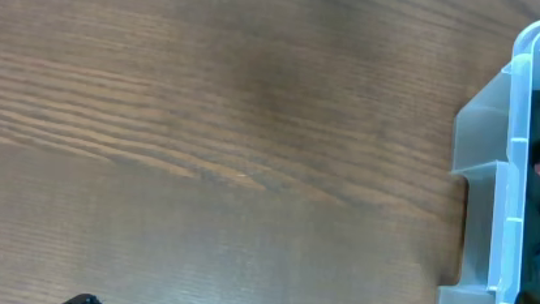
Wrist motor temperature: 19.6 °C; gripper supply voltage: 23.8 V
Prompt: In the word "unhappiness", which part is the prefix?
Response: "un-"

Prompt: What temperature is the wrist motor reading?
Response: 19.6 °C

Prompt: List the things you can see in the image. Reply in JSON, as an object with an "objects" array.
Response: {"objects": ["brown wooden surface", "light blue plastic bin", "small black object at the bottom edge"]}

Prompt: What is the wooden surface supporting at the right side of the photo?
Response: A light blue plastic bin is resting on the wooden surface.

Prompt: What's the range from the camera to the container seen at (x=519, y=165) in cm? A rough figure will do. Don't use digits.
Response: Twenty-five centimetres

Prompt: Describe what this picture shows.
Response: It shows a mostly bare brown wood-grain surface, with part of a pale blue plastic bin at the right edge and a bit of something black at the bottom left.

